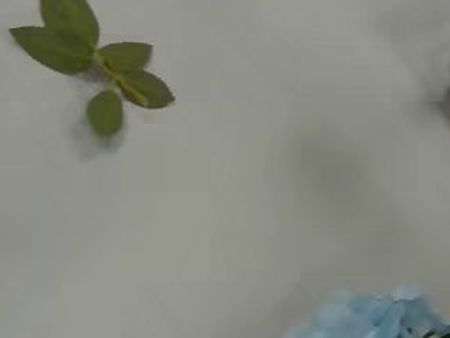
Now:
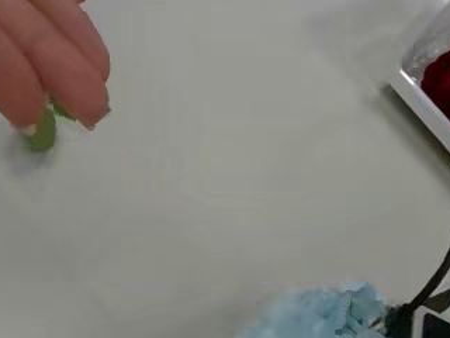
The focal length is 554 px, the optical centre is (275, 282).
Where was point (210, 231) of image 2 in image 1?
[265, 227]
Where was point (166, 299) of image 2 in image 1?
[218, 292]
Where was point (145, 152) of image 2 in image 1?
[207, 142]
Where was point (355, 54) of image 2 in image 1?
[422, 52]
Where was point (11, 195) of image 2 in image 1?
[76, 177]
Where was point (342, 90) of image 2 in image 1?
[407, 90]
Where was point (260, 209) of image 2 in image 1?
[317, 207]
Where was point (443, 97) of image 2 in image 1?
out of view
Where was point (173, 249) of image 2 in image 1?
[228, 243]
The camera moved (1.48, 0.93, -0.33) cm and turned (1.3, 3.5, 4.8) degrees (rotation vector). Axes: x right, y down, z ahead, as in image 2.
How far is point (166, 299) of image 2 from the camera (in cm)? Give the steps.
Match in image 1: (218, 292)
Lens distortion: small
Without the rotation = (218, 292) rotated by (-1.3, -3.5, -4.8) degrees = (185, 311)
Disparity in x = 185 - 166 = 19 px
Pixels from centre = 185 - 275 = -90 px
Depth = (focal length * move right - pixels from centre * move ahead) / disparity = (554 * 1.48 - (-90) * (-0.33)) / 19 = (819.92 - 29.7) / 19 = 790.22 / 19 = 41.6 cm
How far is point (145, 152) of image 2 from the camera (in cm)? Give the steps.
Match in image 1: (207, 142)
Lens distortion: small
Without the rotation = (207, 142) rotated by (-1.3, -3.5, -4.8) degrees = (162, 162)
Disparity in x = 162 - 145 = 17 px
Pixels from centre = 162 - 275 = -113 px
Depth = (focal length * move right - pixels from centre * move ahead) / disparity = (554 * 1.48 - (-113) * (-0.33)) / 17 = (819.92 - 37.29) / 17 = 782.63 / 17 = 46.0 cm
